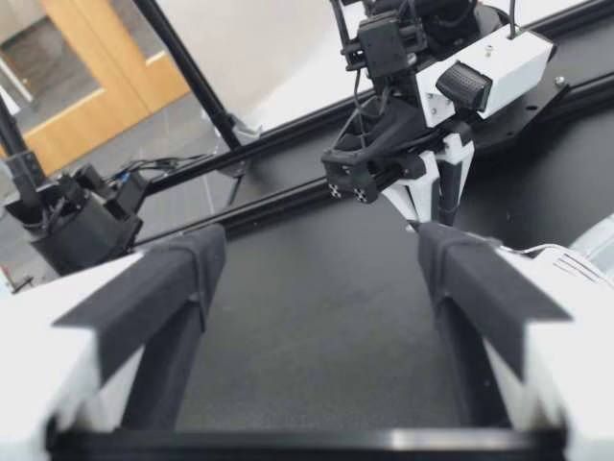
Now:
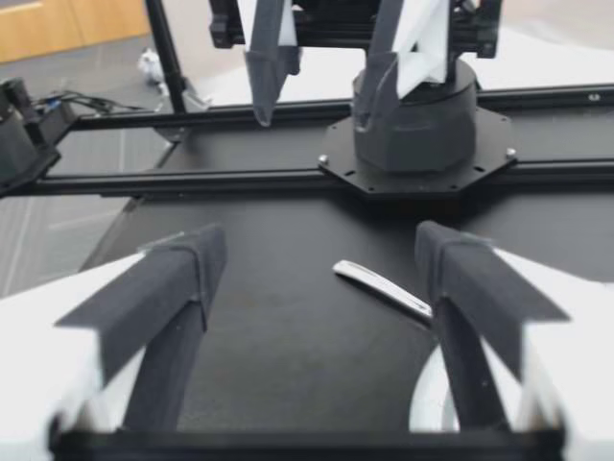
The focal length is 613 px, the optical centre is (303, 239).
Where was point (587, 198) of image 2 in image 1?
out of view
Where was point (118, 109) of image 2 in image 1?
[182, 163]
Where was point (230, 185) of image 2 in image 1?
[296, 201]
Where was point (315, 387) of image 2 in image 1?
[418, 370]
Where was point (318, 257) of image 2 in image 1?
[393, 244]
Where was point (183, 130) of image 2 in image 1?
[243, 163]
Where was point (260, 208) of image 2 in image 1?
[329, 214]
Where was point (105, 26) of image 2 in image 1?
[163, 90]
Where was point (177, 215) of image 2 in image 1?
[256, 243]
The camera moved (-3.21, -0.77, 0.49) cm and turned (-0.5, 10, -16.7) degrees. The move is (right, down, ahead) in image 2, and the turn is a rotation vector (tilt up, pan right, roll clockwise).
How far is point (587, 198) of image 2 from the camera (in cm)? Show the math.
In image 1: out of view, so can't triangulate
Estimated depth: about 58.1 cm
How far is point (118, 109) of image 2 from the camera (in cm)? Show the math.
In image 1: (182, 163)
Lens distortion: small
Without the rotation = (182, 163) rotated by (0.5, -10, 16.7) degrees = (97, 105)
Parallax in x = 97 - 118 = -21 px
Pixels from centre = 97 - 303 = -206 px
Depth = (focal length * move right - pixels from centre * move ahead) / parallax = (613 * (-3.21) - (-206) * 0.49) / (-21) = (-1967.73 - (-100.94)) / (-21) = -1866.79 / (-21) = 88.9 cm
